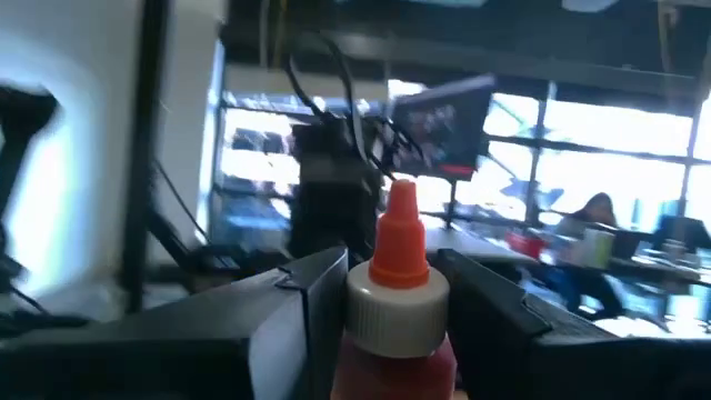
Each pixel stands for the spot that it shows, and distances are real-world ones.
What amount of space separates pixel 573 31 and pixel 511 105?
801 mm

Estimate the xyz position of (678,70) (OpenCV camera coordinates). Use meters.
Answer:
(2.881, -1.185, 3.253)

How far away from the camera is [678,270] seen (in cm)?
216.9

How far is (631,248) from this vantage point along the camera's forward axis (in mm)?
2185

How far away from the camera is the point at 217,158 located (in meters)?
3.486

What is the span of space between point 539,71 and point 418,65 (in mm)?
1118

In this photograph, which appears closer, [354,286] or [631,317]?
[354,286]

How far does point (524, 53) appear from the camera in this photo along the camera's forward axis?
10.733 feet

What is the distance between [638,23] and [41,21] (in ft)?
14.452

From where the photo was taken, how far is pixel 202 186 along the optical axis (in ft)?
11.318

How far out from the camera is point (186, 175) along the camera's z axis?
3434 millimetres

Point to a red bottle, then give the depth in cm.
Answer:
(396, 306), 8.9 cm

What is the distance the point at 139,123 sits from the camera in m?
0.540

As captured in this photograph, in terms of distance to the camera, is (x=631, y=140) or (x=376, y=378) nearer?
(x=376, y=378)

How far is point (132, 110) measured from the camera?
1.765ft

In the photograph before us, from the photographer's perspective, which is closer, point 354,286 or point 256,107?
point 354,286

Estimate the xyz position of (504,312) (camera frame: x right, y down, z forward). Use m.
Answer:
(0.026, 0.021, 0.066)

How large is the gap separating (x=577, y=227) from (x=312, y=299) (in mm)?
2705
